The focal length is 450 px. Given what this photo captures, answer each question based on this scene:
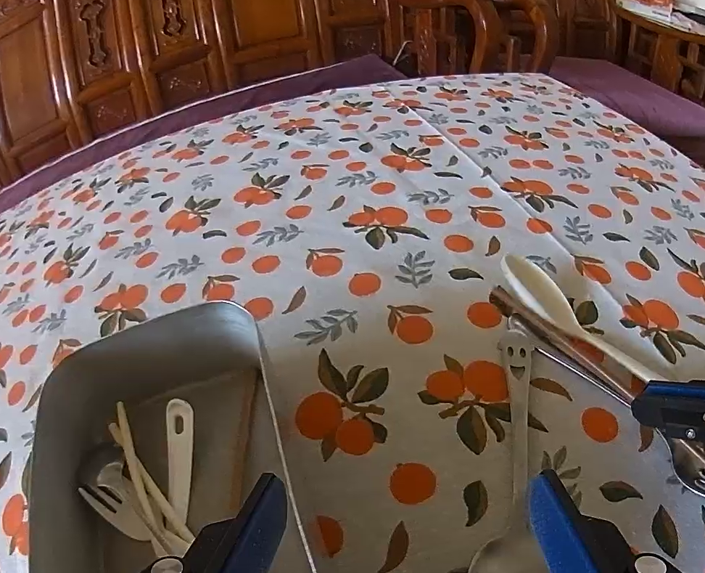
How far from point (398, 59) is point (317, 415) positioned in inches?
41.63

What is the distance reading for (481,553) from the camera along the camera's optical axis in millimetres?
148

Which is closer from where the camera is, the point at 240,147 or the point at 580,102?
the point at 240,147

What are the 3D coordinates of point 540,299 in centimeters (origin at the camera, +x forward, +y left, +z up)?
(24.5, -11.0, -0.5)

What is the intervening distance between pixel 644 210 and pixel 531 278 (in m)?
0.181

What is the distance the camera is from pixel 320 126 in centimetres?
50.0

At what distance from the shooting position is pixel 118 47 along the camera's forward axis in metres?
0.974

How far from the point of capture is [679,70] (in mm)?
967

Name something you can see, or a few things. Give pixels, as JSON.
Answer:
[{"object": "metal tin", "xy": [266, 380]}]

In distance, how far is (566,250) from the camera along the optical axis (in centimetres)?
29.3

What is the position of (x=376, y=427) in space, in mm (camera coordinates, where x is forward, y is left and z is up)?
(208, -11, -68)

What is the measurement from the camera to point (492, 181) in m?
0.371

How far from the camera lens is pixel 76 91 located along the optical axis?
3.243ft

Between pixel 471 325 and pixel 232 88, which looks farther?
pixel 232 88

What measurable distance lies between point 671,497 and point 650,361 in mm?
86

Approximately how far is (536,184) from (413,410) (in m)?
0.253

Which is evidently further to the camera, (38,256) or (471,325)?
(38,256)

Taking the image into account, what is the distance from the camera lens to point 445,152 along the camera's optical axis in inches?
16.59
